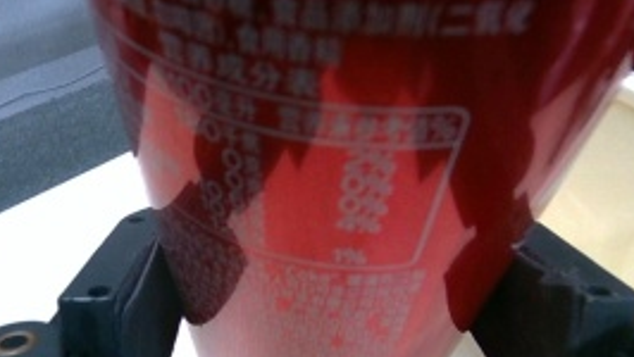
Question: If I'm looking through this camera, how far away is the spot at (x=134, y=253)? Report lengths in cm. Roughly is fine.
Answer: 8 cm.

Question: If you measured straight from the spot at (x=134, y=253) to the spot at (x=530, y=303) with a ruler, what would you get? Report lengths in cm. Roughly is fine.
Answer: It comes to 6 cm.

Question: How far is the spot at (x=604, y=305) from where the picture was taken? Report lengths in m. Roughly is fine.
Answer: Depth: 0.07 m.

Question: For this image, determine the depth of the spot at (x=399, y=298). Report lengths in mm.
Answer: About 63 mm from the camera.

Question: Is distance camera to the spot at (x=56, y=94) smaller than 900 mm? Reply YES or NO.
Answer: NO

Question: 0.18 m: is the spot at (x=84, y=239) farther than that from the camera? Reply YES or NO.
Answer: YES

